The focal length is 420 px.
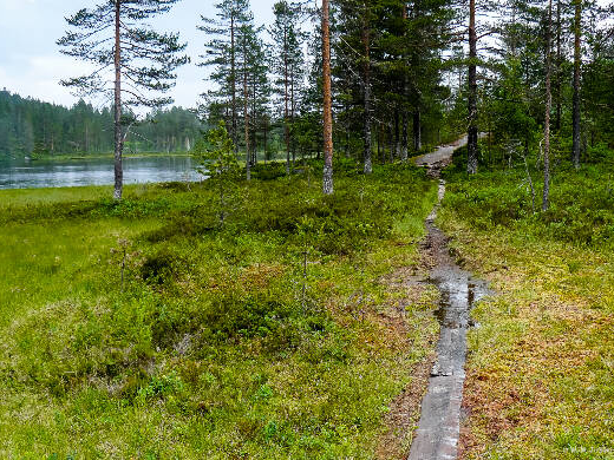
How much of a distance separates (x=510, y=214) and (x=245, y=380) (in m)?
15.1

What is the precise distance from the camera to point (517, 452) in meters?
5.63

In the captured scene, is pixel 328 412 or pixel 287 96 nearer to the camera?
pixel 328 412

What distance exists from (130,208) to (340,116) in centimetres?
1889

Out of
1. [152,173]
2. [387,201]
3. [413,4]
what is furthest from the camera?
[152,173]

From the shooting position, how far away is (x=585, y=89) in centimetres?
3661

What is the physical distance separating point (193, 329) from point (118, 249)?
804 centimetres

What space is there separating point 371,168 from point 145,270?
22190 millimetres

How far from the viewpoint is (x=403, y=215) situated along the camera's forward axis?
63.6ft

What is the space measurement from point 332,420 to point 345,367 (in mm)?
1486

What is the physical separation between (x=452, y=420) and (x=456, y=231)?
1198cm

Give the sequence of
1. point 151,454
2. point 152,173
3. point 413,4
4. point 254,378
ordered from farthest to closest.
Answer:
1. point 152,173
2. point 413,4
3. point 254,378
4. point 151,454

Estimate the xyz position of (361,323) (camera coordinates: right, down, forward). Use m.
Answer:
(1.26, 2.15, 9.71)

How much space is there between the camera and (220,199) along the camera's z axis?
1909 cm

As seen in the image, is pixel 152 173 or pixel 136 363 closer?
pixel 136 363

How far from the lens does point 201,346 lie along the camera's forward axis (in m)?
9.08

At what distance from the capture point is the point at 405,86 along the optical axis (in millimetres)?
35734

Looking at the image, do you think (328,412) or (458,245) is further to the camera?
(458,245)

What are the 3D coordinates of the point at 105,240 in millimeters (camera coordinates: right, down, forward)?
(-8358, 415, 17860)

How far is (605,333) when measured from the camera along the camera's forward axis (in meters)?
8.45

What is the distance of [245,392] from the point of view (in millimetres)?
7358

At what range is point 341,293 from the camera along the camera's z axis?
37.6 ft

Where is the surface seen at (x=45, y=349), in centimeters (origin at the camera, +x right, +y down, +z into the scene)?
(-545, 250, 900)
